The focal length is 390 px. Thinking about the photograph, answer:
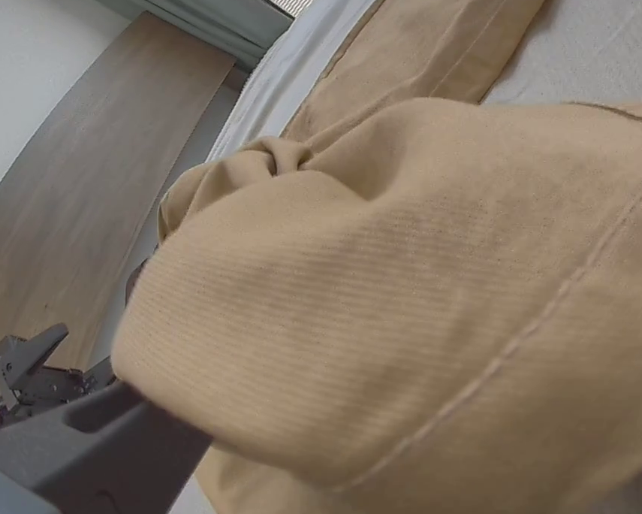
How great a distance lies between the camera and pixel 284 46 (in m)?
0.92

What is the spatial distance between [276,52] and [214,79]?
395 millimetres

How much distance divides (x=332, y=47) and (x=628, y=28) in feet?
1.33

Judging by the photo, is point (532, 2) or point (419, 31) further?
point (419, 31)

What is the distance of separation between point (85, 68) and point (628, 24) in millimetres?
1453

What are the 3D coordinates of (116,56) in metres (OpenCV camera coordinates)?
(-0.702, -0.588, 1.139)

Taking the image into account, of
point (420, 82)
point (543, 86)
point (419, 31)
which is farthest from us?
point (419, 31)

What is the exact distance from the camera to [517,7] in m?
0.12

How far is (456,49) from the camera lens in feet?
0.46

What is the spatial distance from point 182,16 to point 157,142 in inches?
17.92

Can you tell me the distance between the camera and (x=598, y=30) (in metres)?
0.09

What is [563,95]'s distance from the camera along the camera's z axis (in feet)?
0.33

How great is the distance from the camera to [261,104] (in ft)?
2.33

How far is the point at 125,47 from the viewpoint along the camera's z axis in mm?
1155

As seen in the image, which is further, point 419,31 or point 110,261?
point 110,261

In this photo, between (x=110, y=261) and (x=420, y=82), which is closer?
(x=420, y=82)

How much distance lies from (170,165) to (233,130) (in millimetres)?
331

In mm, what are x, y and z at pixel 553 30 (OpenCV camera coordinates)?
(86, -84, 112)

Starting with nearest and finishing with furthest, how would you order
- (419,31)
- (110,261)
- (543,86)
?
1. (543,86)
2. (419,31)
3. (110,261)

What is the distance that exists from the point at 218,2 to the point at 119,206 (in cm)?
70.8

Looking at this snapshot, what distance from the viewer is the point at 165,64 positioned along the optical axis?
48.04 inches

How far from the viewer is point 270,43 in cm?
126.2

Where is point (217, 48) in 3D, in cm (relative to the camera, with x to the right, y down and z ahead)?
(-42.3, -73.5, 133.1)
